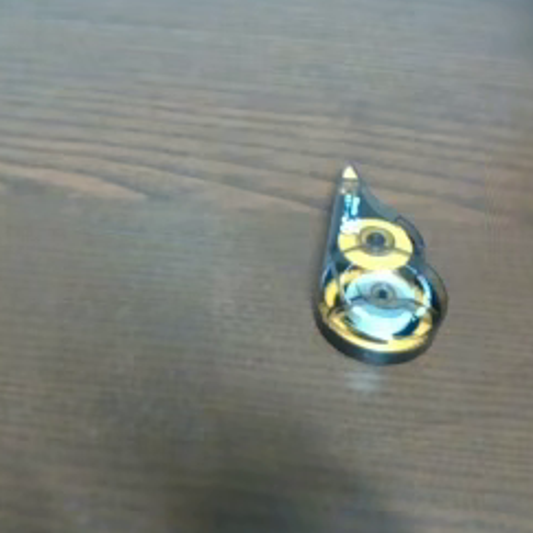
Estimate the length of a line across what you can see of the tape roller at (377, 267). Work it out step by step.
Physical size ≈ 4.3 cm
Edge pixels: (325, 258), (440, 280)
Size in the image = √((440 - 325)² + (280 - 258)²) = 117 px
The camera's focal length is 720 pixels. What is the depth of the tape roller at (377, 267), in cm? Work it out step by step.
Depth = focal length · physical size / size in the image = 720 · 4.3 / 117 = 26.5 cm
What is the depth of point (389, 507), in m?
0.222
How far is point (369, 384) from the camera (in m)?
0.250
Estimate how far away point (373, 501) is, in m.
0.223
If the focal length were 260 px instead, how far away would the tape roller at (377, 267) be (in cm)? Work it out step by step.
Depth = focal length · physical size / size in the image = 260 · 4.3 / 117 = 9.6 cm
